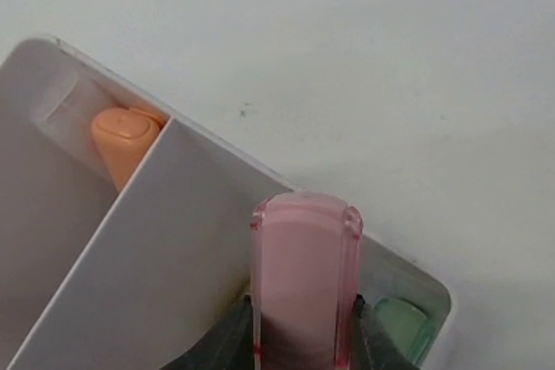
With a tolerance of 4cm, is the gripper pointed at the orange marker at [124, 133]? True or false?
False.
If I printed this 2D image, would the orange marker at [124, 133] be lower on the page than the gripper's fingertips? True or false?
False.
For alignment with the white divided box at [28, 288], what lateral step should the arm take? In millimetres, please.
Approximately 100mm to the left.
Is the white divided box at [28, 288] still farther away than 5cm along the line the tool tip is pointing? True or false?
False.
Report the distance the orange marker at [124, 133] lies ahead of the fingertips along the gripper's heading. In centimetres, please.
5.9cm ahead.
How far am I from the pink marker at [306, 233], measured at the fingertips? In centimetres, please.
2.7cm, roughly.
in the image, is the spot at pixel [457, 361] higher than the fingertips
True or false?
False.
